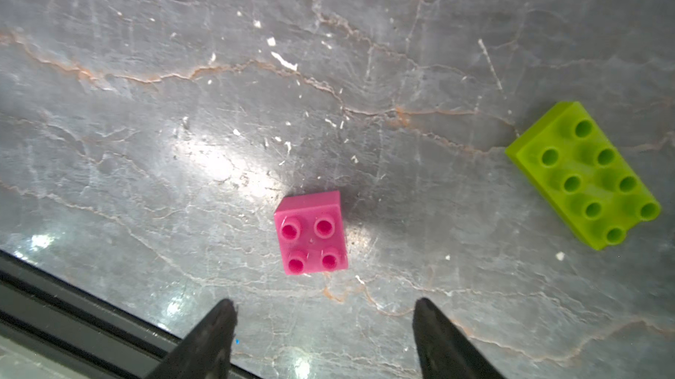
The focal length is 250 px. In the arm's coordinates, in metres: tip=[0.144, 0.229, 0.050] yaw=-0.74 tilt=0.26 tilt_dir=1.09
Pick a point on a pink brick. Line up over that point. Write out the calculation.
Pink brick: at (311, 232)
Going straight down, the gripper lands at: (330, 271)
Error right in the image ≈ -0.009 m
Error up in the image ≈ 0.016 m
Image right, in the arm's axes = (cos(yaw), sin(yaw)) = (cos(-0.74), sin(-0.74)) = (0.738, -0.674)
Image up, in the arm's axes = (-sin(yaw), cos(yaw)) = (0.674, 0.738)
Move = error right × image right + error up × image up = -0.009 × (0.738, -0.674) + 0.016 × (0.674, 0.738) = (0.004, 0.018) m
New position = tip + move = (0.144, 0.229) + (0.004, 0.018) = (0.148, 0.247) m
Length of the move = √(0.004² + 0.018²) = 0.018 m
Already lined up (within 0.02 m)? 0.018 < 0.02, so yes
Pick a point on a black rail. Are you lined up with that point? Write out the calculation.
Black rail: at (54, 313)
Going straight down, the gripper lands at: (330, 271)
Error right in the image ≈ -0.178 m
Error up in the image ≈ -0.053 m
Image right, in the arm's axes = (cos(yaw), sin(yaw)) = (cos(-0.74), sin(-0.74)) = (0.738, -0.674)
Image up, in the arm's axes = (-sin(yaw), cos(yaw)) = (0.674, 0.738)
Move = error right × image right + error up × image up = -0.178 × (0.738, -0.674) + (-0.053) × (0.674, 0.738) = (-0.167, 0.081) m
New position = tip + move = (0.144, 0.229) + (-0.167, 0.081) = (-0.023, 0.310) m
Length of the move = √((-0.167)² + 0.081²) = 0.186 m
Lined up (within 0.02 m)? 0.186 ≥ 0.02, so no
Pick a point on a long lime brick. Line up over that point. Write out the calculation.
Long lime brick: at (583, 174)
Going straight down, the gripper lands at: (330, 271)
Error right in the image ≈ 0.112 m
Error up in the image ≈ 0.044 m
Image right, in the arm's axes = (cos(yaw), sin(yaw)) = (cos(-0.74), sin(-0.74)) = (0.738, -0.674)
Image up, in the arm's axes = (-sin(yaw), cos(yaw)) = (0.674, 0.738)
Move = error right × image right + error up × image up = 0.112 × (0.738, -0.674) + 0.044 × (0.674, 0.738) = (0.112, -0.043) m
New position = tip + move = (0.144, 0.229) + (0.112, -0.043) = (0.256, 0.186) m
Length of the move = √(0.112² + (-0.043)²) = 0.120 m
Already lined up (within 0.02 m)? 0.120 ≥ 0.02, so no
